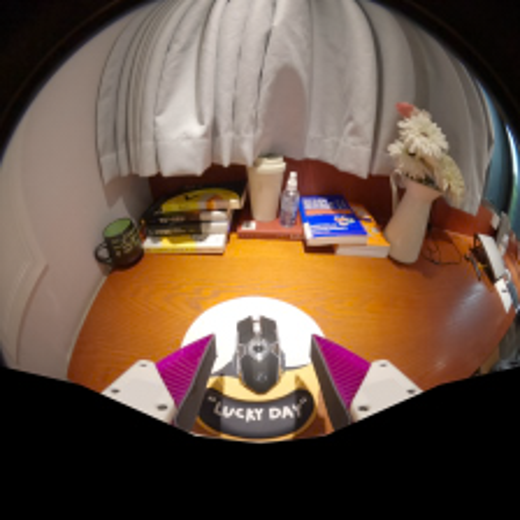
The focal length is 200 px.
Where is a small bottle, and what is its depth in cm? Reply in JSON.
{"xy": [291, 200], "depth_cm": 45.3}
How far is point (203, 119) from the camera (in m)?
0.280
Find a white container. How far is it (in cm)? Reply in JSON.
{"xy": [268, 186], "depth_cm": 45.2}
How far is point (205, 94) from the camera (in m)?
0.251
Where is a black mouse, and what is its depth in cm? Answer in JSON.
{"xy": [258, 354], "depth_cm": 24.8}
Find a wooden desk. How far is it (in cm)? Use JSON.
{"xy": [140, 302], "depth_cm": 35.1}
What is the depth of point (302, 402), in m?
0.216
